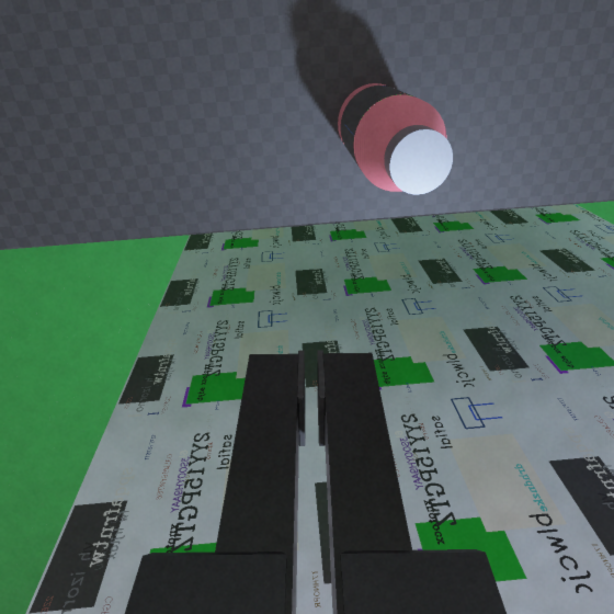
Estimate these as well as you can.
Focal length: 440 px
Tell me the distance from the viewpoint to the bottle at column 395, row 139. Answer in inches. 8.2 inches
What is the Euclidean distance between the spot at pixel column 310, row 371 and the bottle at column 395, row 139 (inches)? 17.1 inches
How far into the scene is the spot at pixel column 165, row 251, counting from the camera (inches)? 48.8 inches
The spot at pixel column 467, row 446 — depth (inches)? 19.0 inches
